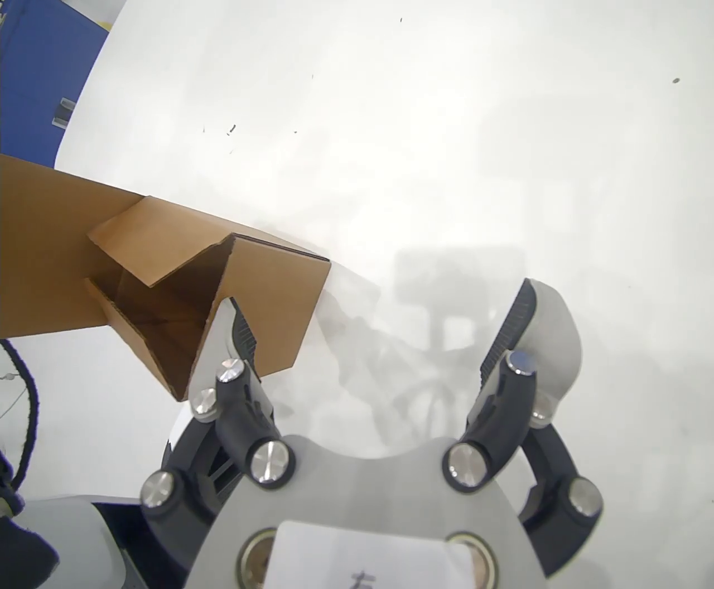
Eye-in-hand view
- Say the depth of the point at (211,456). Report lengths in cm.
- Roughly 7.3 cm.
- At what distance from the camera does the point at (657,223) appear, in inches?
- Roughly 4.8 in.
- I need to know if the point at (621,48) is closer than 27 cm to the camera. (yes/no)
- Yes.
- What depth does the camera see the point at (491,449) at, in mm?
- Roughly 61 mm.
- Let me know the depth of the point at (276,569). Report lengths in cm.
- Roughly 4.2 cm.
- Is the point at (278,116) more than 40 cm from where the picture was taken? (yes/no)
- No.
